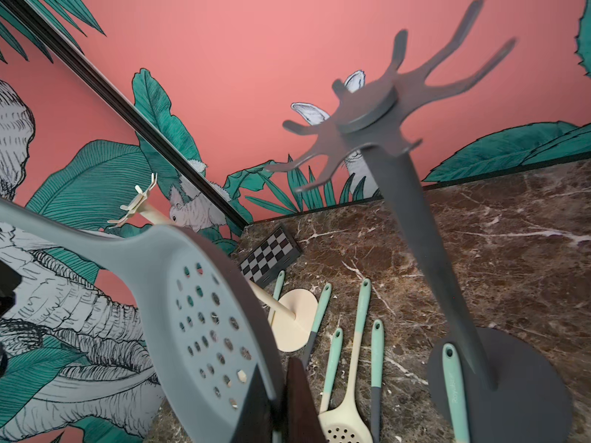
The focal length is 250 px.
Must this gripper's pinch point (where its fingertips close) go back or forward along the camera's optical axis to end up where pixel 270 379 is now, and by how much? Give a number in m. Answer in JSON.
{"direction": "back", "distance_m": 0.021}

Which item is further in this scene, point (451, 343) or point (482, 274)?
point (482, 274)

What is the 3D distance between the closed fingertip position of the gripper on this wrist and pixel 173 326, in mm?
65

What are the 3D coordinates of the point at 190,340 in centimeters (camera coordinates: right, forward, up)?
(-5.4, 12.1, -5.7)

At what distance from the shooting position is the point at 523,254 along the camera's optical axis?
0.415m

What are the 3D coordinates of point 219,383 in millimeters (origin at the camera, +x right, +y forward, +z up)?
(-37, 116, -73)

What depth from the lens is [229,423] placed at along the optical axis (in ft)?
0.375

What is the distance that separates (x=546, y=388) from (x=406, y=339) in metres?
0.157

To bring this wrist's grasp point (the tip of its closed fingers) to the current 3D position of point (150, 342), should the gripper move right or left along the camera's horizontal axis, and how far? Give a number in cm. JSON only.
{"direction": "left", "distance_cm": 7.0}

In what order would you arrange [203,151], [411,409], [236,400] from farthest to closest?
[203,151]
[411,409]
[236,400]

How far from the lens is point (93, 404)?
56.2cm

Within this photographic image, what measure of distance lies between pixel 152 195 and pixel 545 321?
0.897m

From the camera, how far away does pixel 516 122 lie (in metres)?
0.482

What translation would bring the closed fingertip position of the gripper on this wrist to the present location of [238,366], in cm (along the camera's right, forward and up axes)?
(-1.8, 1.1, -0.6)

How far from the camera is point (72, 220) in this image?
0.576 meters

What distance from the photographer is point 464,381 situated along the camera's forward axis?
353 mm

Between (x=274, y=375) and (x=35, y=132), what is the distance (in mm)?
800

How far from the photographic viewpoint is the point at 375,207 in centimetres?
64.5

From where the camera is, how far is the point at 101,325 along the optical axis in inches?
23.45

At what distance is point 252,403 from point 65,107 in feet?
2.764

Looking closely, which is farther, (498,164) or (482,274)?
(498,164)

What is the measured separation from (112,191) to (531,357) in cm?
90.6

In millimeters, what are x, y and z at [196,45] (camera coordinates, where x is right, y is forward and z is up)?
(-221, 539, 361)

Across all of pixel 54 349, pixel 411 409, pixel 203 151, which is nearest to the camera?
pixel 411 409

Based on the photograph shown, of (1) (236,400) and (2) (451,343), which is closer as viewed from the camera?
(1) (236,400)

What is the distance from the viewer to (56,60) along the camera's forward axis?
0.587 m

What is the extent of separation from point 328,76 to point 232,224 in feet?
2.070
